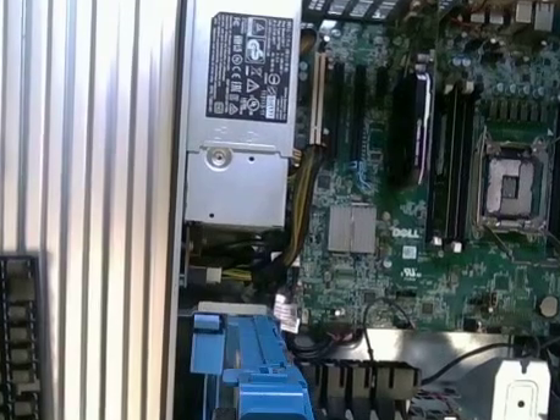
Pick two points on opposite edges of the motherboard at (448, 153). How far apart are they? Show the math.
Real size ≈ 29.4 cm
Edges: (441, 329), (455, 19)
Size in the image = sqrt((455 - 441)^2 + (329 - 19)^2) = 310 px
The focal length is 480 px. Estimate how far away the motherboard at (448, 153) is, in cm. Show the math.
Distance from the camera = focal length * real size / size in the image = 480 * 29.4 / 310 = 45.5 cm
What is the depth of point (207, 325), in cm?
31.0
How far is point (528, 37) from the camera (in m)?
0.44
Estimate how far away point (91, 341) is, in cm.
47.0
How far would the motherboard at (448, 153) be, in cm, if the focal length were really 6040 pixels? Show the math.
Distance from the camera = focal length * real size / size in the image = 6040 * 29.4 / 310 = 572.8 cm
